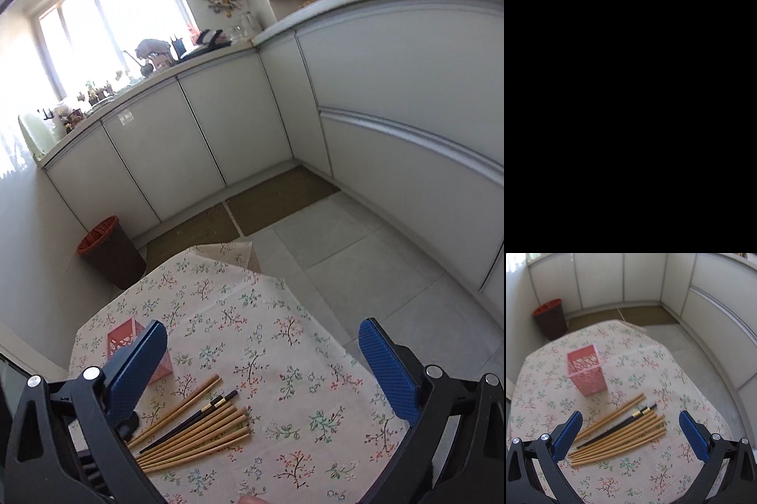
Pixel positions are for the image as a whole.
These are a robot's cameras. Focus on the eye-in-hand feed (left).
viewer distance to the chopsticks at (198, 430) ... 27.6 cm
estimated depth of the spot at pixel (213, 308) ... 44.9 cm
estimated 3D distance, the spot at pixel (232, 221) to the spot at pixel (191, 341) ... 78.9 cm
the spot at pixel (109, 189) distance from viewpoint ... 102.2 cm
